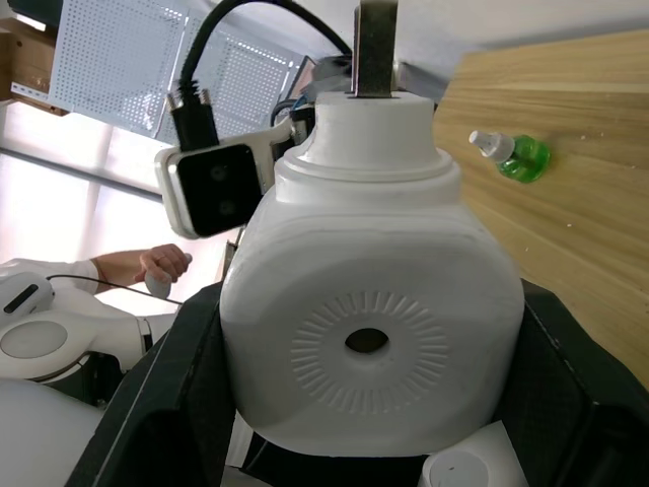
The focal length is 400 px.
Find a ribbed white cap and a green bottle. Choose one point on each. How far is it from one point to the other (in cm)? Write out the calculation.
Ribbed white cap: pixel (497, 146), depth ≈ 39.3 cm
Green bottle: pixel (521, 157), depth ≈ 40.0 cm
Offset in the image plane ≈ 3.0 cm
Depth offset = 40.0 - 39.3 = 0.7 cm
Total distance = sqrt(offset in the image plane^2 + depth offset^2) = sqrt(3.0^2 + 0.7^2) = 3.1 cm
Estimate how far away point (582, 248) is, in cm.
34.9
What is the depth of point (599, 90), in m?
0.378
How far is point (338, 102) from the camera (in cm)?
6.9
